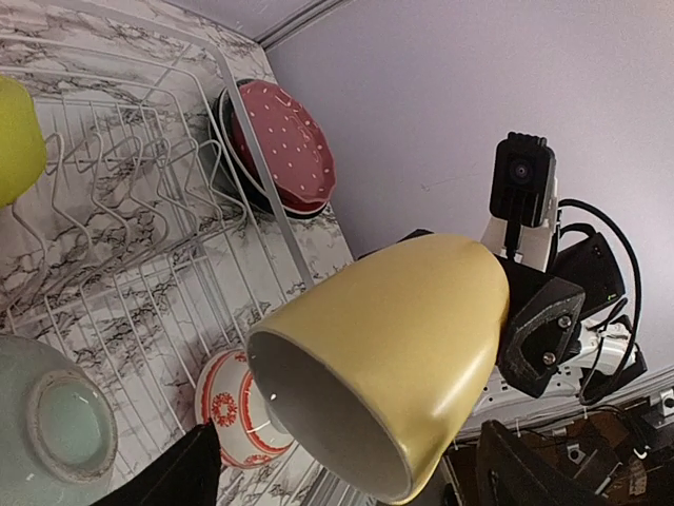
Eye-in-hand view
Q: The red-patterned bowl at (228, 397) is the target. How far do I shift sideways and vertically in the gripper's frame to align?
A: left by 0.091 meters, down by 0.115 meters
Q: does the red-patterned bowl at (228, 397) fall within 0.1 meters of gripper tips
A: no
